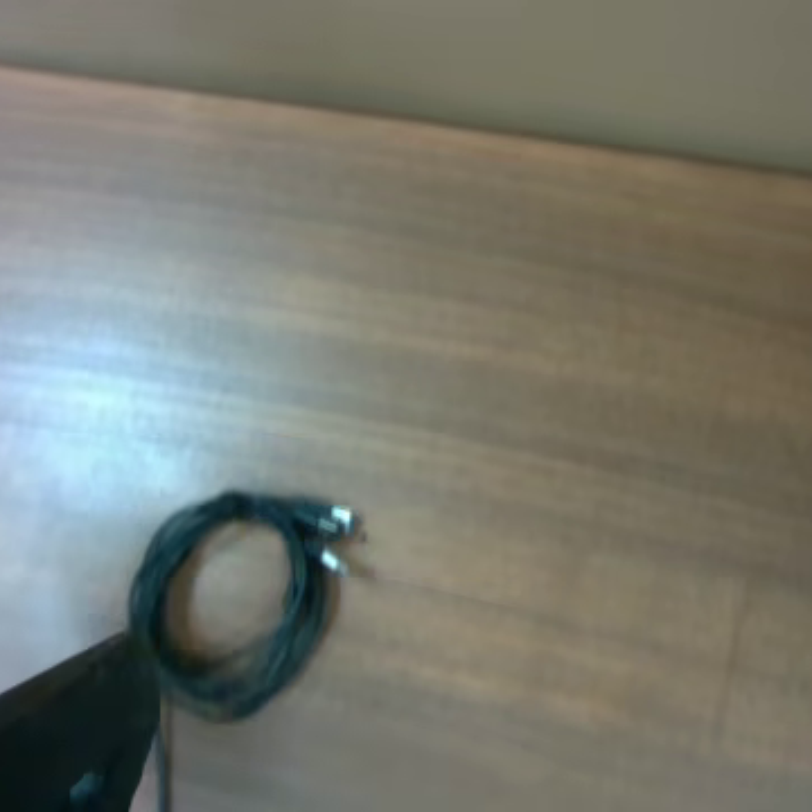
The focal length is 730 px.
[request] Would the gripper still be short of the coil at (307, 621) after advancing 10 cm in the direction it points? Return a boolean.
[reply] true
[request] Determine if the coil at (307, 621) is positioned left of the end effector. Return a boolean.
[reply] true
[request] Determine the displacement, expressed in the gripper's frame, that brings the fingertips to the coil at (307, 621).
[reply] left: 12.6 cm, down: 23.0 cm, forward: 27.3 cm
